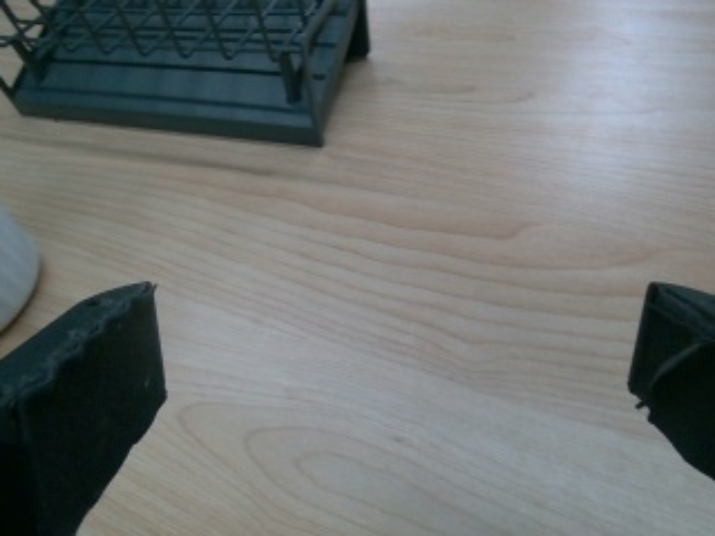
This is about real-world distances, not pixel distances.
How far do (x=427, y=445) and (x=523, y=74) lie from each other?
223 millimetres

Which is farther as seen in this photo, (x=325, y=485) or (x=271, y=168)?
(x=271, y=168)

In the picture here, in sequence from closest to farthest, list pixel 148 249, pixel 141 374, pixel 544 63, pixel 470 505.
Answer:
pixel 141 374 < pixel 470 505 < pixel 148 249 < pixel 544 63

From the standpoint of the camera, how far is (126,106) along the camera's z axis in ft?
0.973

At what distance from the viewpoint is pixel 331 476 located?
16.4 cm

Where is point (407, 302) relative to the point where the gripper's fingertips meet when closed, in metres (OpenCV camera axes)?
(0.013, 0.008, 0.089)

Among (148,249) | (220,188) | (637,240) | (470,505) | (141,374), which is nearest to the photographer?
(141,374)

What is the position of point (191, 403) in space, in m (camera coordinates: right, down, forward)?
(-0.064, 0.052, 0.187)

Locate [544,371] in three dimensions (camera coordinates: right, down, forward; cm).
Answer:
(6.7, 3.8, 17.6)

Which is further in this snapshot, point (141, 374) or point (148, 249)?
point (148, 249)

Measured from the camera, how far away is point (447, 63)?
0.302 meters

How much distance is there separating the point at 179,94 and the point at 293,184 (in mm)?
101

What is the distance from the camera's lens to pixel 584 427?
16.3cm

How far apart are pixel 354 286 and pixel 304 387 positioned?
49 millimetres

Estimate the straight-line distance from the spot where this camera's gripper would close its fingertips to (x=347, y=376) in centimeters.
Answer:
8.1

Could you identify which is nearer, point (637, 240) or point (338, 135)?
point (637, 240)

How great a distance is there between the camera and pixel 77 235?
25.3cm

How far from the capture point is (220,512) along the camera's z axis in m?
0.161

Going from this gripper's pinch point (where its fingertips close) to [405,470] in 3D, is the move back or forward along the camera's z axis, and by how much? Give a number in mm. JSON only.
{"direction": "forward", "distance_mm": 49}

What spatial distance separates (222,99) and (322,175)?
0.082 metres

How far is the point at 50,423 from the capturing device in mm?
60

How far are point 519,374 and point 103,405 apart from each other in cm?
14.4

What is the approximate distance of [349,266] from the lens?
0.710ft

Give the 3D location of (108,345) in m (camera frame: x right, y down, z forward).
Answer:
(-0.037, 0.012, 0.072)

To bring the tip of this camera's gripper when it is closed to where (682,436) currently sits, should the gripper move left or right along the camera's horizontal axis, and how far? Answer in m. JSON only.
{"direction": "right", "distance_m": 0.044}

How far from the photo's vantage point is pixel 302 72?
264 mm

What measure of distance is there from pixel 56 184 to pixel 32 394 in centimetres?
27.2
